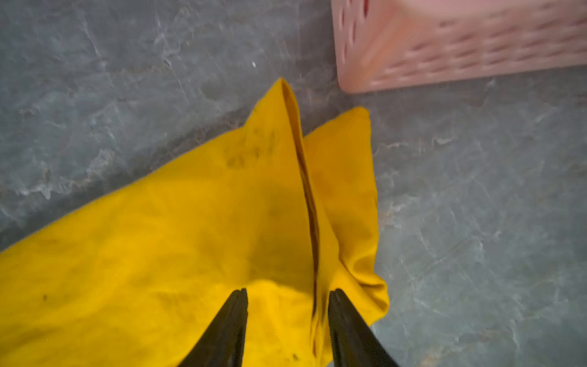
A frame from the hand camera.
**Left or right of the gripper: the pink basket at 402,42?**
I'm going with right.

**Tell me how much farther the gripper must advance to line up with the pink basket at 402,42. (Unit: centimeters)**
It's 1.8 centimeters.

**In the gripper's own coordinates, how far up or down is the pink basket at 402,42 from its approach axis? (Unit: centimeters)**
It's 9.6 centimeters up.

